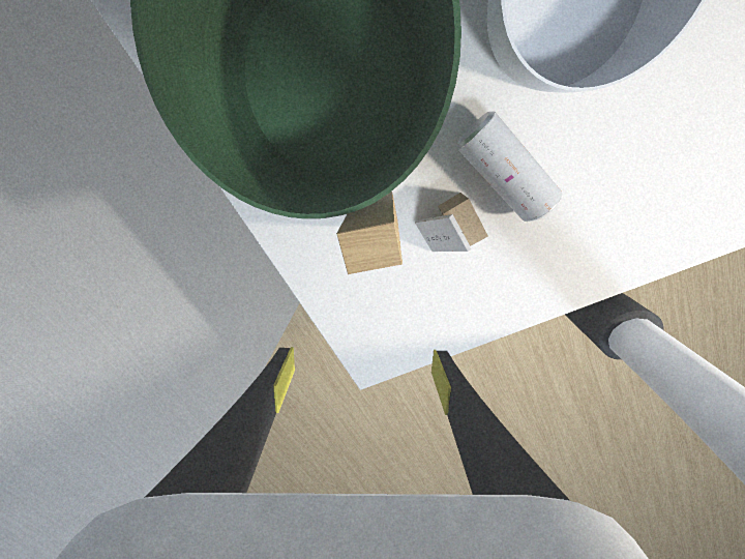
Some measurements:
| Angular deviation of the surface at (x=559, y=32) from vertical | 90 deg |
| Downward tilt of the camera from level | 65 deg |
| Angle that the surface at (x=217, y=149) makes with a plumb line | 7 deg |
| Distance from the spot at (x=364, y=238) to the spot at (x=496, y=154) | 0.191 m |
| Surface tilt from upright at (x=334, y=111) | 90 deg |
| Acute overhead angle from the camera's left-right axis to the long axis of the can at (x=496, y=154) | 42 deg |
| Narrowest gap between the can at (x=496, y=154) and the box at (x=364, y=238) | 0.092 m |
